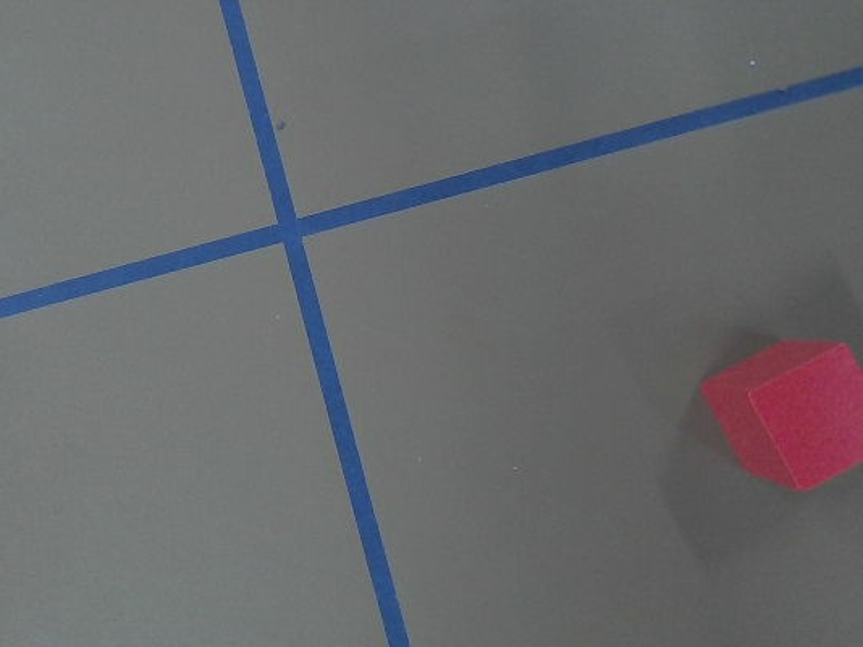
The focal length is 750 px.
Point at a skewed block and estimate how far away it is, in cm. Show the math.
Pixel: (786, 405)
Edge pixels: (766, 349), (830, 476)
Apparent span = sqrt((830 - 766)**2 + (476 - 349)**2) = 142 px
Physical span ~ 6.5 cm
Depth = focal length * physical span / apparent span = 750 * 6.5 / 142 = 34.3 cm
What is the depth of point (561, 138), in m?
0.391
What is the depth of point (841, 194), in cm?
38.5
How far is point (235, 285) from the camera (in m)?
0.389
